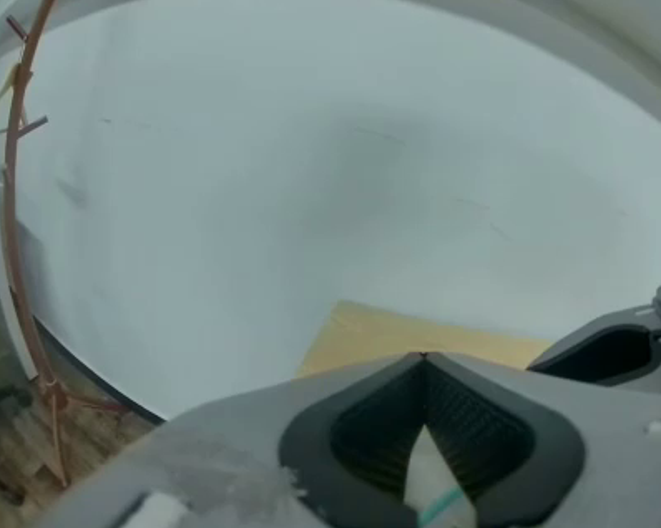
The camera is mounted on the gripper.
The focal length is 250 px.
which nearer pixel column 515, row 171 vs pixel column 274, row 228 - Pixel column 515, row 171
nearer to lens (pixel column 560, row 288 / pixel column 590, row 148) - Pixel column 590, row 148
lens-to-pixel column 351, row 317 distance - 44.3 cm
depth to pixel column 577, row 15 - 18.7 cm
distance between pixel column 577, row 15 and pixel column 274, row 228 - 78.6 cm
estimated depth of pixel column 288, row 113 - 41.4 cm
